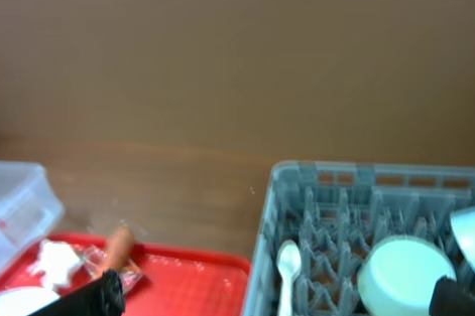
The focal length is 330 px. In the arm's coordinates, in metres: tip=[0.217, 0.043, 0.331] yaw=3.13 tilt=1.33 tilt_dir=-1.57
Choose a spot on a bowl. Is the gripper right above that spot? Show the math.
Bowl: at (405, 266)
Going straight down, the gripper lands: below the image
Gap right in the image ≈ 0.145 m
Gap up in the image ≈ 0.187 m
Image right, in the arm's axes = (cos(yaw), sin(yaw)) = (cos(3.13), sin(3.13)) = (-1.000, 0.012)
Image up, in the arm's axes = (-sin(yaw), cos(yaw)) = (-0.012, -1.000)
Move = gap right × image right + gap up × image up = 0.145 × (-1.000, 0.012) + 0.187 × (-0.012, -1.000) = (-0.147, -0.185) m
Goal = tip + move = (0.217, 0.043) + (-0.147, -0.185) = (0.070, -0.142) m
Distance to move = √((-0.147)² + (-0.185)²) = 0.236 m
Lined up (within 0.02 m)? 0.236 ≥ 0.02, so no
